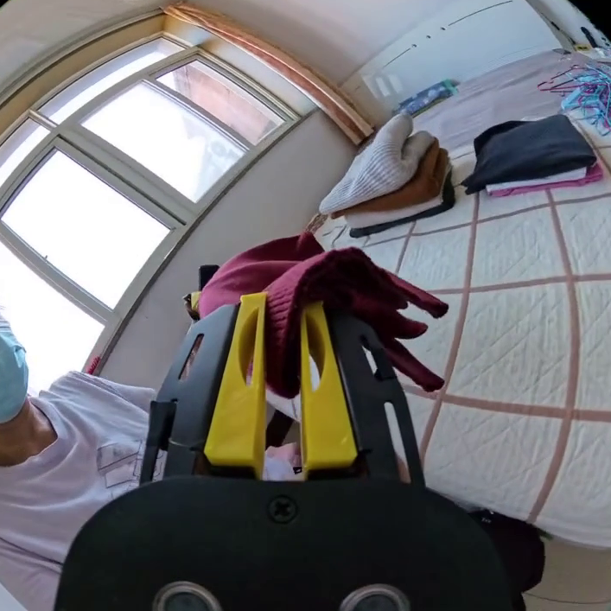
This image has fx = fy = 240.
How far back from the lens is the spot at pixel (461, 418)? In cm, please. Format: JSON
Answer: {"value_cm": 28.4}
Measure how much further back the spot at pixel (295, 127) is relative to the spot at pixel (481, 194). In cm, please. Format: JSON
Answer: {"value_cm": 110.1}
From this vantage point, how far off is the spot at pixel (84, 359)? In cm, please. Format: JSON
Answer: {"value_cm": 106.1}
